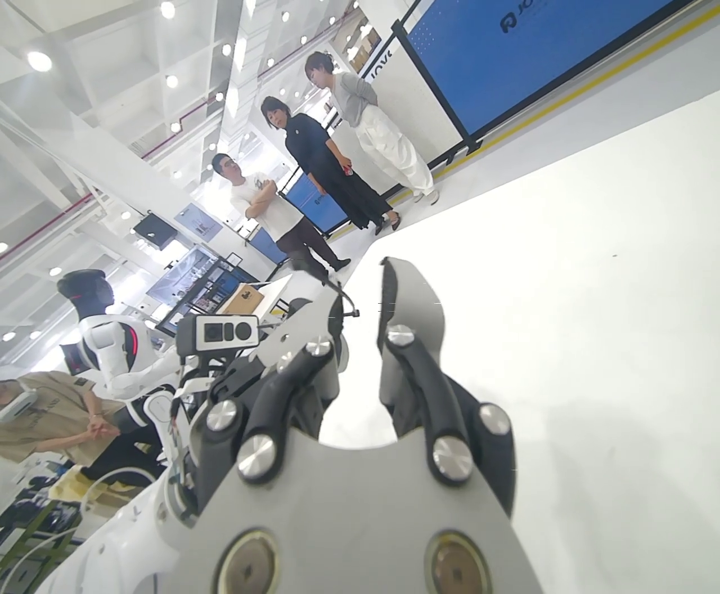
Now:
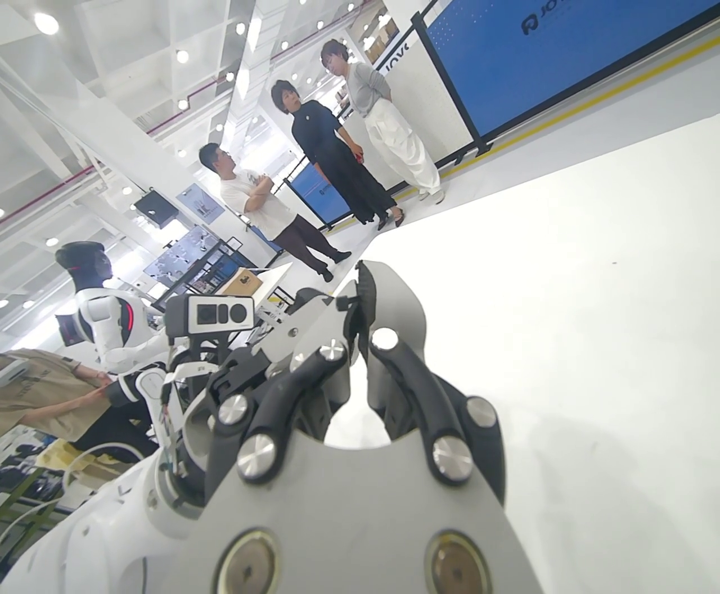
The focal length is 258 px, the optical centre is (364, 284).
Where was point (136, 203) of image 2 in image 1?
[135, 227]
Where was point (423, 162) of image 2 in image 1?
[416, 164]
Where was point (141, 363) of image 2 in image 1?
[147, 387]
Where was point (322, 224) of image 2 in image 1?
[320, 232]
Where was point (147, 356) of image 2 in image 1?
[153, 380]
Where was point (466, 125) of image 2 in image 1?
[454, 125]
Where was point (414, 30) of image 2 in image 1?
[395, 37]
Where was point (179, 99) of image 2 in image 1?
[171, 123]
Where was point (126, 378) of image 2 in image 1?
[133, 403]
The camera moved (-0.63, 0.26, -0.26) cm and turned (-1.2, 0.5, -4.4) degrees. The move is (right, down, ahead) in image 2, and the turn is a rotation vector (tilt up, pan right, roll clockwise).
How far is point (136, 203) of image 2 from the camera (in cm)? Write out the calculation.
In image 1: (135, 227)
Lens distortion: too large to triangulate
Depth by eye ~ 405.9 cm
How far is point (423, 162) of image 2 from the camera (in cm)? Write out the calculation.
In image 1: (416, 164)
Lens distortion: small
Corrected for the turn = (416, 164) rotated by (1.2, -0.5, 4.4) degrees = (423, 162)
Disparity in x = 423 - 423 = 0 px, too small to triangulate
Depth by eye ~ 191.3 cm
